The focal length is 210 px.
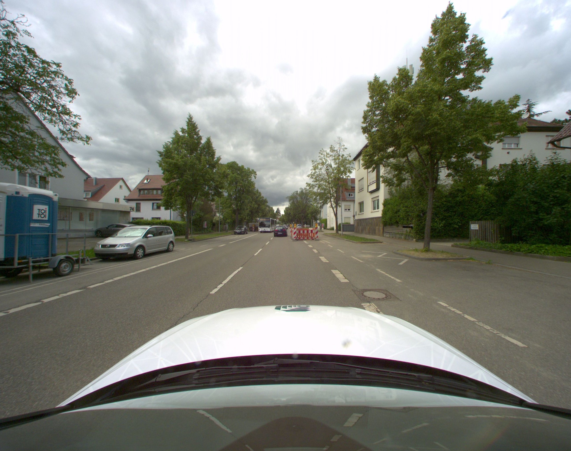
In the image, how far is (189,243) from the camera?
18834 mm

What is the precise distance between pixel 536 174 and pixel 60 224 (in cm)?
1774

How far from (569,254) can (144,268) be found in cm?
1543

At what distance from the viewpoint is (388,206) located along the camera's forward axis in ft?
66.5

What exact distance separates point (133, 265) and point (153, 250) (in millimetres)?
2741

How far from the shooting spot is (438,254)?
9.51 meters

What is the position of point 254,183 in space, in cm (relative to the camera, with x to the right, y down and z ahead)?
(-774, -915, 4801)

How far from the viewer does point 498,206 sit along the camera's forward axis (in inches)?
390

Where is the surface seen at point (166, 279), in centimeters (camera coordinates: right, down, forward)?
(-358, 159, 621)

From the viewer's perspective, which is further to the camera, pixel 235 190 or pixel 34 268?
pixel 235 190

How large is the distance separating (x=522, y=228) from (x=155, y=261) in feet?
52.4

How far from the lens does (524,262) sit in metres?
7.64

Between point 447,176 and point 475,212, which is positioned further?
point 475,212

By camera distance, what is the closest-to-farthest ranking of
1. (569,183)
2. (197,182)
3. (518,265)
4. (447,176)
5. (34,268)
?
1. (34,268)
2. (518,265)
3. (569,183)
4. (447,176)
5. (197,182)

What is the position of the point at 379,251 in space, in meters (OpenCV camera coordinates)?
(4.99, 1.50, 11.88)

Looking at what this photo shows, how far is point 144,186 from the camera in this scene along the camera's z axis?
143 feet

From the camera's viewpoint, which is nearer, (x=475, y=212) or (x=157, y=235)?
(x=157, y=235)

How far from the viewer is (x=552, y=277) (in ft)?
19.0

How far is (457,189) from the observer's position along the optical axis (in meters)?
16.3

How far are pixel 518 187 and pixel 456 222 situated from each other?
8.25 metres

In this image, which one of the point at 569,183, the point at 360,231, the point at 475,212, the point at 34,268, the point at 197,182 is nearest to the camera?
the point at 34,268

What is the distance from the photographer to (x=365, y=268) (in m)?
7.40

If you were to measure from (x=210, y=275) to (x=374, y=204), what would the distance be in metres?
22.7
